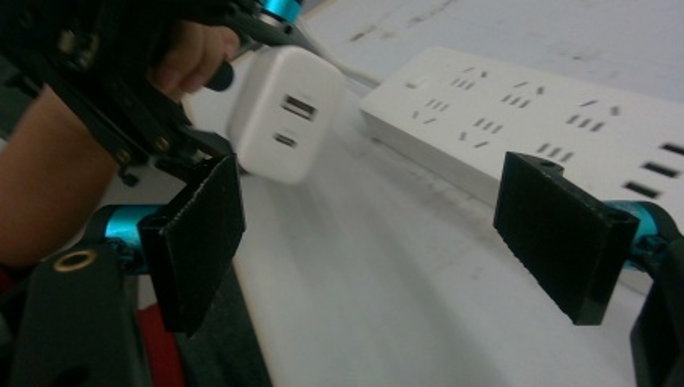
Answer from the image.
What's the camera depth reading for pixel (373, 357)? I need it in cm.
18.2
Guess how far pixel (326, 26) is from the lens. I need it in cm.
48.5
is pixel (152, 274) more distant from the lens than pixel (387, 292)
no
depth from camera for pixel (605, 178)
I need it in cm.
16.4
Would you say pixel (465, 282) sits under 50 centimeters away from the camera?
yes
